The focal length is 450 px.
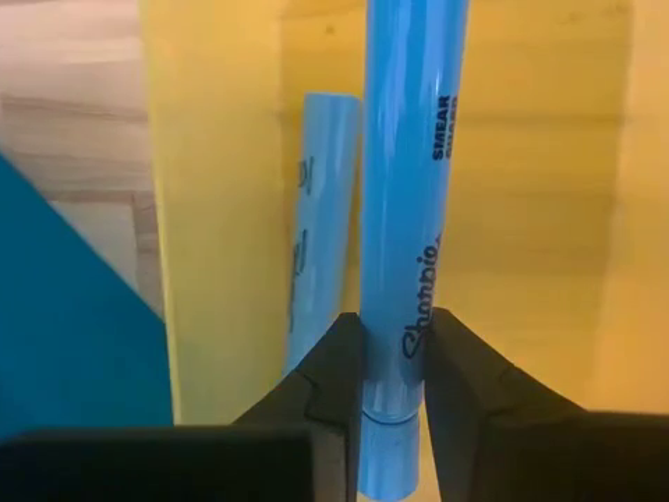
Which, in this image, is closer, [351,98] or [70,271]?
[351,98]

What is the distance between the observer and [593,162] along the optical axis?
0.464ft

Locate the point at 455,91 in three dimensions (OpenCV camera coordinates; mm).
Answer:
(22, -29, 82)

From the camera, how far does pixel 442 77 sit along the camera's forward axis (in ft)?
0.261

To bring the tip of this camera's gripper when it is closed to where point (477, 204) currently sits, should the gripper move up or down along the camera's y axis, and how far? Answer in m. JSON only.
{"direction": "up", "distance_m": 0.035}

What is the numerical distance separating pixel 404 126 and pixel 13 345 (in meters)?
0.198

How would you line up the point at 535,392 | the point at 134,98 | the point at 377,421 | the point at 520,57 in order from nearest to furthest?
the point at 535,392 < the point at 377,421 < the point at 520,57 < the point at 134,98

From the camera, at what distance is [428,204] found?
0.087 metres

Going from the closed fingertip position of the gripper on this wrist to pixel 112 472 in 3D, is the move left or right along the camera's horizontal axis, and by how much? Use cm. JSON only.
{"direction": "left", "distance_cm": 3.1}

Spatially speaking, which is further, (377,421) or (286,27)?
(286,27)

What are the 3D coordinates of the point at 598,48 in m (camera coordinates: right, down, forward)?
(0.080, -0.062, 0.135)

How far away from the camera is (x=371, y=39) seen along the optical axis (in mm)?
81

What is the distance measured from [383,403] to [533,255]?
0.080 m

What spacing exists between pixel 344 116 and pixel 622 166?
89 mm

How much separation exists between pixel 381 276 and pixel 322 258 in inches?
2.30

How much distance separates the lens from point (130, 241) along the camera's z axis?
175 millimetres

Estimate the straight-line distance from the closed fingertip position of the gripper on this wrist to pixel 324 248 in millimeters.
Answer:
48

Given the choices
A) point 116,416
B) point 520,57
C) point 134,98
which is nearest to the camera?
point 520,57

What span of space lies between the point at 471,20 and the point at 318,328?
11.0 cm

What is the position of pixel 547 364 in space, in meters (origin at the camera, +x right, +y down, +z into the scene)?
(0.075, 0.040, 0.156)

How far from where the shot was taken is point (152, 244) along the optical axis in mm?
174

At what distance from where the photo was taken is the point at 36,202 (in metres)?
0.175

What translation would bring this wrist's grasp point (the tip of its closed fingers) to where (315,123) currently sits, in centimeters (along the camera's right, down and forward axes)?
(-1.9, -6.1, 3.7)

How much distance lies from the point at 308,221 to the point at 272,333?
1.91 inches

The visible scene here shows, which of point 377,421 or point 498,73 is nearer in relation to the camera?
point 377,421

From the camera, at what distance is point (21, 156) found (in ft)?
0.576

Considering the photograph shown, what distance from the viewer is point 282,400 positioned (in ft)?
0.209
